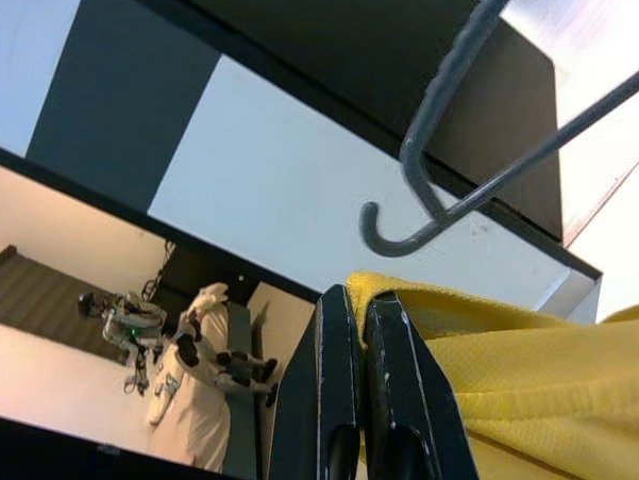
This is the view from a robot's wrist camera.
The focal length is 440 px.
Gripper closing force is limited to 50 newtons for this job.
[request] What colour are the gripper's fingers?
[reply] The gripper's fingers are black.
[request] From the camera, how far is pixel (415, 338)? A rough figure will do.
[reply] 82 mm.
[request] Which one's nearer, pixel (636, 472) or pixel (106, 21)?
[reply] Pixel (636, 472).
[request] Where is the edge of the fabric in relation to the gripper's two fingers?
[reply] Between the two fingers
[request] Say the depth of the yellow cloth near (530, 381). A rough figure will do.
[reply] 108 mm.
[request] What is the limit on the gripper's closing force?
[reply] The gripper's closing force is limited to 50 newtons.
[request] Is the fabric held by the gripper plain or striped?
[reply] Plain
